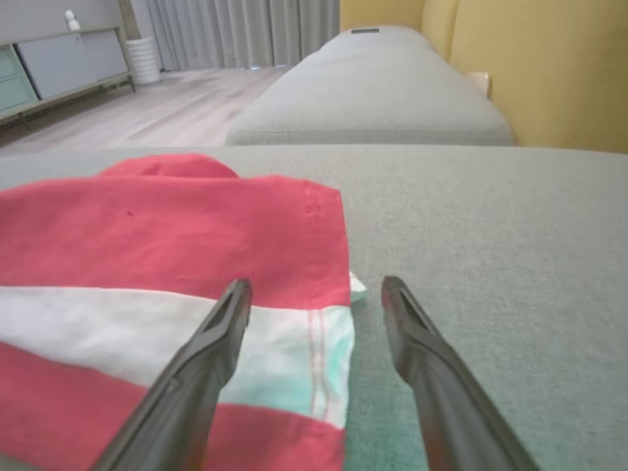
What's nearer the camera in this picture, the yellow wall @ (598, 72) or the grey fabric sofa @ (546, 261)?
grey fabric sofa

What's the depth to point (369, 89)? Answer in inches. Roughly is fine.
28

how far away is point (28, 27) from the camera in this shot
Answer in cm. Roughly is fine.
229

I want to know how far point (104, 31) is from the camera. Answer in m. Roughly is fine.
2.50

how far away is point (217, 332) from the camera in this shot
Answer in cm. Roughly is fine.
8

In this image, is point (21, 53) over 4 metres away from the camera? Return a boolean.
False

